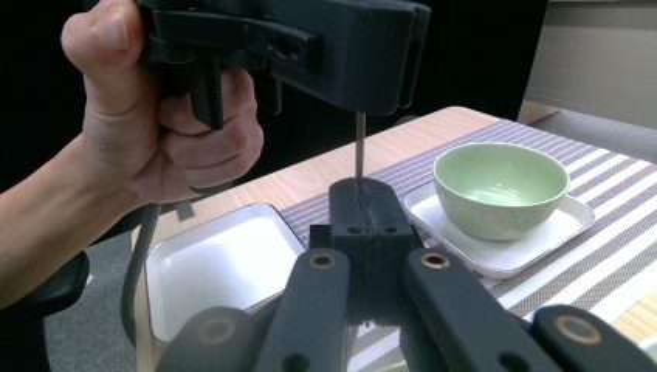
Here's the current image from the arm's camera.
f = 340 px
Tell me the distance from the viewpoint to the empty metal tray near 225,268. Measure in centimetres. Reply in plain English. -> In this image, the depth of the empty metal tray near 225,268 is roughly 35.7 cm.
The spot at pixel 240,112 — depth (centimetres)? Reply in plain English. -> The distance from the camera to the spot at pixel 240,112 is 15.6 cm.
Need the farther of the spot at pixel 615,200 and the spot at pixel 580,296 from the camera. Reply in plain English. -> Of the spot at pixel 615,200 and the spot at pixel 580,296, the one sitting further away is the spot at pixel 615,200.
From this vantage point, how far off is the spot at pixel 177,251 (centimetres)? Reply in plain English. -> Looking through the camera, the spot at pixel 177,251 is about 38.5 cm away.
